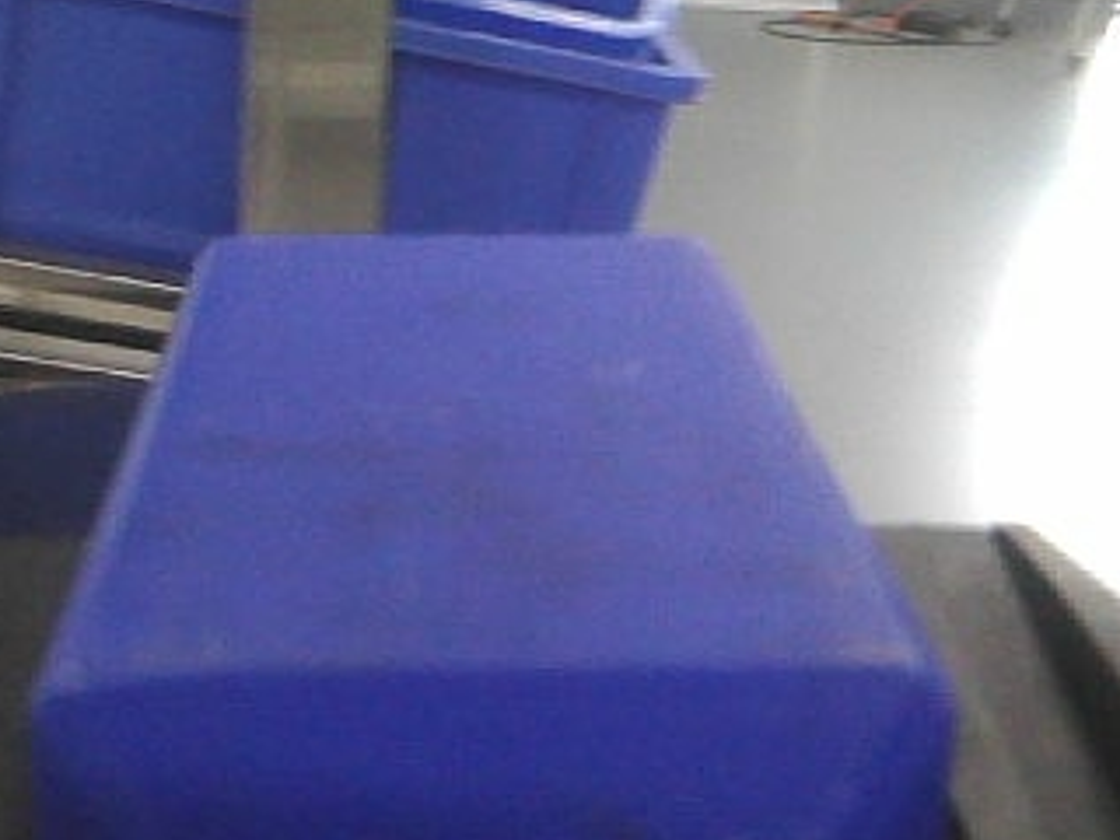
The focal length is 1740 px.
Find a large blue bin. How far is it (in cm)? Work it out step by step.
Position in the image: (498, 708)
Endpoints: (50, 656), (932, 656)
Size in the image = 932 − 50 = 882 px
Real size ≈ 3.7 cm
Distance from the camera = focal length × real size ÷ size in the image = 1740 × 3.7 ÷ 882 = 7.3 cm
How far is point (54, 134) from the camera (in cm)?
84.2
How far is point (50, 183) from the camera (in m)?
0.849
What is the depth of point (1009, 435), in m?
2.476
